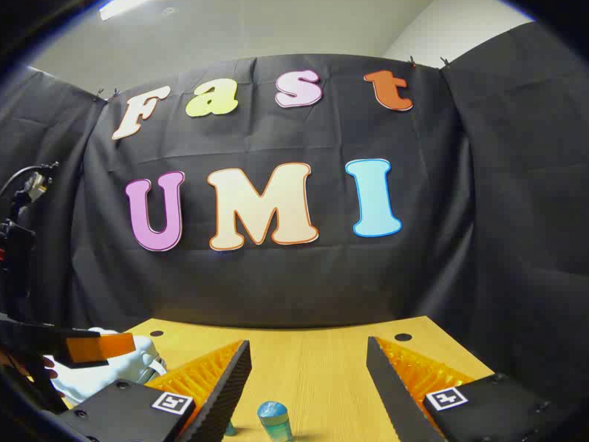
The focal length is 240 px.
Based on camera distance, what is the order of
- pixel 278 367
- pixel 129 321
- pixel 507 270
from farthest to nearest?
pixel 129 321 > pixel 507 270 > pixel 278 367

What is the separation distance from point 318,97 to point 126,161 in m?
0.899

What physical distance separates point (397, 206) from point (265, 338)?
0.691 meters

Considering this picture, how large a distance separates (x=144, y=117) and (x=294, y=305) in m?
1.188

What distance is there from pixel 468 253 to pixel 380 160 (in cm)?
54.5

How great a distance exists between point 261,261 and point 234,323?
295 millimetres

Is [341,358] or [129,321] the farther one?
[129,321]

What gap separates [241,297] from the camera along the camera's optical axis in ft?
2.546

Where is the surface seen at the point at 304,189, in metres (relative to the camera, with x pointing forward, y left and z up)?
(0.807, -0.032, 0.123)

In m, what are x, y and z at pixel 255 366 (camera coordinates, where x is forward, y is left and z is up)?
(0.526, 0.115, -0.446)

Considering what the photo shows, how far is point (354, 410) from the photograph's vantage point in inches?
12.80

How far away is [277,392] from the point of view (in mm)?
414

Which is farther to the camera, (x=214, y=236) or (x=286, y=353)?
(x=214, y=236)

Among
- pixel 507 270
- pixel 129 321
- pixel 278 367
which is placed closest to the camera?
pixel 278 367

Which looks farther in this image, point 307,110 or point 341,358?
point 307,110

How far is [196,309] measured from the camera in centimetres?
78.8

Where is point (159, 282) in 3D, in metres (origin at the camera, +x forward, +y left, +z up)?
(0.793, 0.536, -0.260)

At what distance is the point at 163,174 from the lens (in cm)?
81.4

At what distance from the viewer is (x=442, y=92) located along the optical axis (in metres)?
0.789

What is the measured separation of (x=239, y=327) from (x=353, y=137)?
0.914 m

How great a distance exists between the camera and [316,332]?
0.723 meters

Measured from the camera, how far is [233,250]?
2.565 feet

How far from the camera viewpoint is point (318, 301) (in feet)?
2.507
